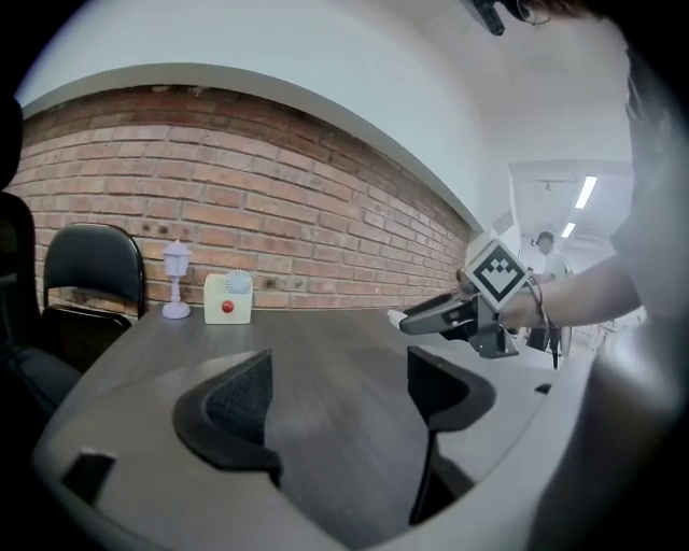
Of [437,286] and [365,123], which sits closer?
[365,123]

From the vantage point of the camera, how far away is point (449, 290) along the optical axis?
118.6cm

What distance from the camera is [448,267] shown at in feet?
3.634

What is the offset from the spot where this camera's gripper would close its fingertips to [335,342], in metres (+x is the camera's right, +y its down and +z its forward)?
(-0.029, 0.123, 0.280)

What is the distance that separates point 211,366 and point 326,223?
1.827 ft

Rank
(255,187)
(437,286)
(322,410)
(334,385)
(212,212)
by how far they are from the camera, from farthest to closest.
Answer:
(437,286) > (255,187) > (212,212) > (334,385) > (322,410)

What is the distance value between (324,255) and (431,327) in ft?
1.455

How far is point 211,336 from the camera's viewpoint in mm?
285

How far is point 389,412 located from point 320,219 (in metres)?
0.555

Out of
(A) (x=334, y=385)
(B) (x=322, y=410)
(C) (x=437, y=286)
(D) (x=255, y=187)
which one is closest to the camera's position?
(B) (x=322, y=410)

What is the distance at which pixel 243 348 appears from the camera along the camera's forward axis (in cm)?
28.5

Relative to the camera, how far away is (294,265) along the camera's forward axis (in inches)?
20.81

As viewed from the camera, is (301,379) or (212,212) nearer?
(301,379)

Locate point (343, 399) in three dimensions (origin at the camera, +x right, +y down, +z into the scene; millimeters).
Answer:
(1, 199, 216)

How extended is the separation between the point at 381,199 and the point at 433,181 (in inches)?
12.56

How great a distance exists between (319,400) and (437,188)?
1.017 m

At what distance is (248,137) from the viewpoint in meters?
0.373

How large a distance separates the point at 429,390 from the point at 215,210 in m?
0.565

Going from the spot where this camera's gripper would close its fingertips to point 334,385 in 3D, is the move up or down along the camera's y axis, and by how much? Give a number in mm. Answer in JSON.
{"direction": "down", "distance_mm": 140}

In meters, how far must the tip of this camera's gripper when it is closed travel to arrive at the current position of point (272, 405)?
0.182

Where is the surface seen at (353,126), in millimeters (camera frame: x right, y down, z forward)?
(35, -513, 454)

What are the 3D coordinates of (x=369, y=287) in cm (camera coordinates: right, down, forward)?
(11.7, 6.7, 71.7)

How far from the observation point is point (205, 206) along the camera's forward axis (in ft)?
1.179

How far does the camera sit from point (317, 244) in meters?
0.558

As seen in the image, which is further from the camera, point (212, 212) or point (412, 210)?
point (412, 210)

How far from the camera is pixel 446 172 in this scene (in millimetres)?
688

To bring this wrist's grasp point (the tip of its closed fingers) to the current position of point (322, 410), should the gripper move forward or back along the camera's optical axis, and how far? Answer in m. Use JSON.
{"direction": "forward", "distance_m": 0.080}
